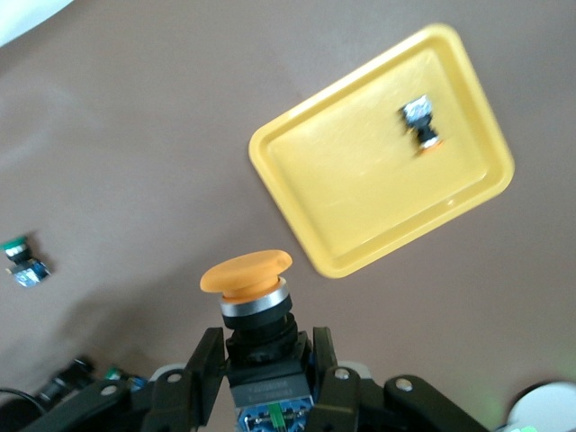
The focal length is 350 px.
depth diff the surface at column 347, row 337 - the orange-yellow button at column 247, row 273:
0.47m.
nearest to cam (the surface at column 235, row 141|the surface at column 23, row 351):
The surface at column 235, row 141.
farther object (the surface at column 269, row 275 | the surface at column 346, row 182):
The surface at column 346, row 182.
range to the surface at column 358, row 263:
0.55m.
